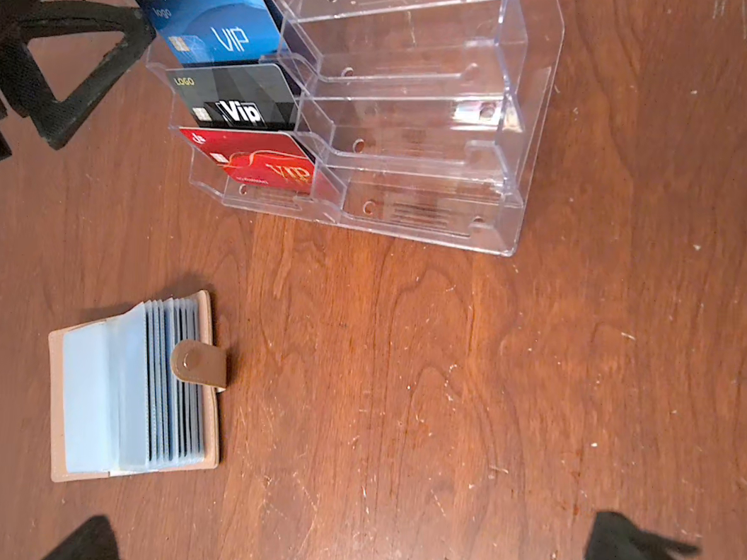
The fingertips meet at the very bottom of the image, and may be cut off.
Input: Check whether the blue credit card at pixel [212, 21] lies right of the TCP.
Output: no
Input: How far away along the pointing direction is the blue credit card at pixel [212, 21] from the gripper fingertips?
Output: approx. 0.179 m
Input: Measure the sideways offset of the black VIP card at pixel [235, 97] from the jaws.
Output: left 0.063 m
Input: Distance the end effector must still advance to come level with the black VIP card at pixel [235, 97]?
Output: approx. 0.188 m
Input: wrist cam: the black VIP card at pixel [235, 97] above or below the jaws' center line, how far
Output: up 0.054 m
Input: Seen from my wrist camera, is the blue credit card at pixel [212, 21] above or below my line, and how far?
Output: up 0.086 m
